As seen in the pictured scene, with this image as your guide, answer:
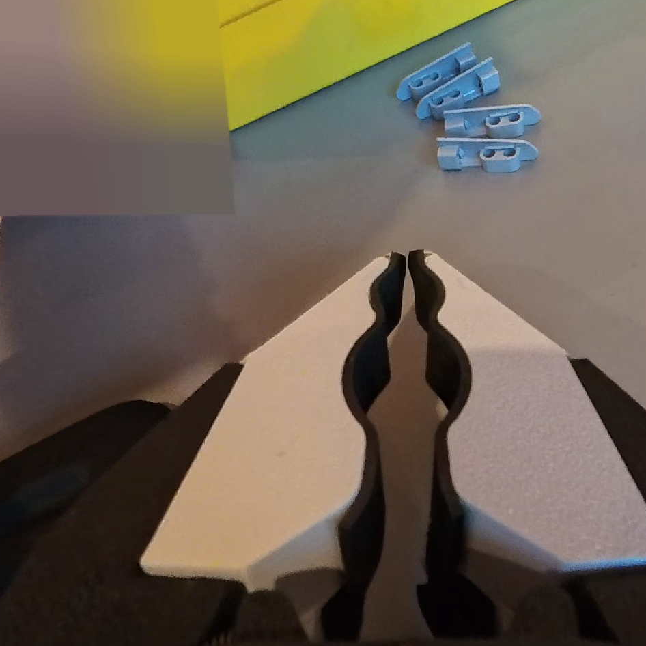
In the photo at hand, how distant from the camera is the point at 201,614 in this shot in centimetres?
6.4

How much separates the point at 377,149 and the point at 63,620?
0.213 metres

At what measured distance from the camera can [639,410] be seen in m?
0.079

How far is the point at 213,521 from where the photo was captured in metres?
0.073

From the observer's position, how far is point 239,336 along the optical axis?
8.50 inches

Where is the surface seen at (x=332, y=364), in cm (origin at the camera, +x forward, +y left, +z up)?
(9.6, -0.3, -0.7)

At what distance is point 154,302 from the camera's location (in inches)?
9.58

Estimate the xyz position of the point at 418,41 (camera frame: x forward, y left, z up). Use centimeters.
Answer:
(26.6, -5.0, 14.1)

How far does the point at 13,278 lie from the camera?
0.288 m

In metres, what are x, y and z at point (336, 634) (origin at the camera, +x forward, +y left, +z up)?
(0.149, -0.005, -0.081)

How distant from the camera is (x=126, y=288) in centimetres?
25.5

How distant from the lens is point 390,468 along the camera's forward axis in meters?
0.166

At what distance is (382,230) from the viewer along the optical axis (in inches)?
8.51
